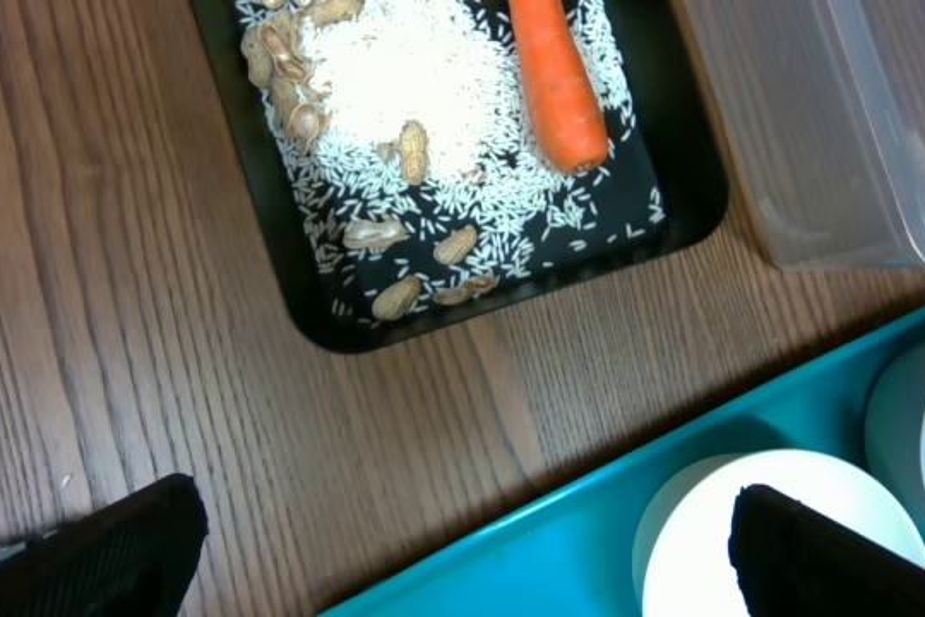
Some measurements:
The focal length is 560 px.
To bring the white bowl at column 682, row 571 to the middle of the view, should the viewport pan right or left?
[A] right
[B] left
A
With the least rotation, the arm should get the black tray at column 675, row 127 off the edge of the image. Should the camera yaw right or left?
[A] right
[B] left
B
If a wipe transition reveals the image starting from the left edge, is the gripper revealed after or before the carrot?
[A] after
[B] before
B
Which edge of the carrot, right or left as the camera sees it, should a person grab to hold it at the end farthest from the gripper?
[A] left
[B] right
B
